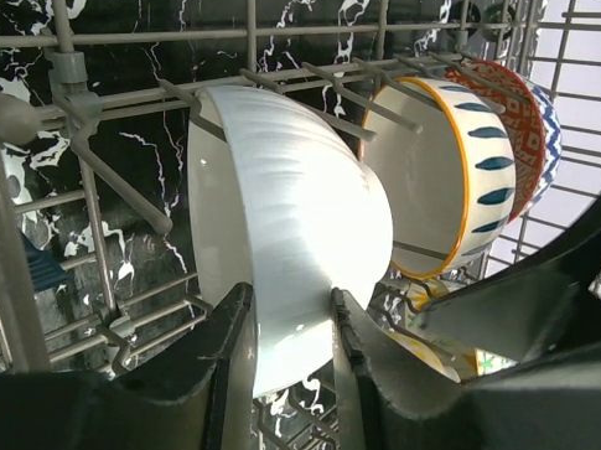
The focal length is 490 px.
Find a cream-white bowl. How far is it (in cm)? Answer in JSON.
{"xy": [290, 217], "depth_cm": 14.2}
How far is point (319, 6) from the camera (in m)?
0.30
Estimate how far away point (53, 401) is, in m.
0.03
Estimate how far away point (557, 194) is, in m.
0.72
